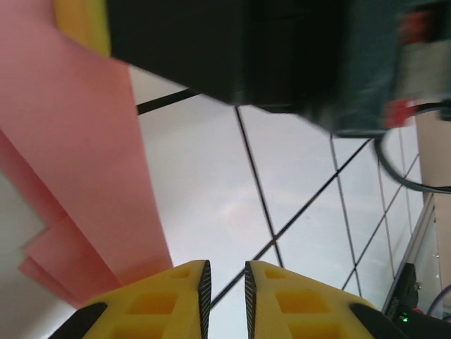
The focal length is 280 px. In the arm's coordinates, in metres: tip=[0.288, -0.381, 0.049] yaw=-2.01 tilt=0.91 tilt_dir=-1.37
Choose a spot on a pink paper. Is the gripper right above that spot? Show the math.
Pink paper: at (77, 155)
Going straight down, the gripper lands at: (164, 251)
Gap right in the image ≈ -0.035 m
Gap up in the image ≈ 0.040 m
Image right, in the arm's axes = (cos(yaw), sin(yaw)) = (cos(-2.01), sin(-2.01)) = (-0.425, -0.905)
Image up, in the arm's axes = (-sin(yaw), cos(yaw)) = (0.905, -0.425)
Move = gap right × image right + gap up × image up = -0.035 × (-0.425, -0.905) + 0.040 × (0.905, -0.425) = (0.051, 0.015) m
Target = tip + move = (0.288, -0.381) + (0.051, 0.015) = (0.339, -0.366) m
Length of the move = √(0.051² + 0.015²) = 0.053 m
Lined up (within 0.02 m)? 0.053 ≥ 0.02, so no
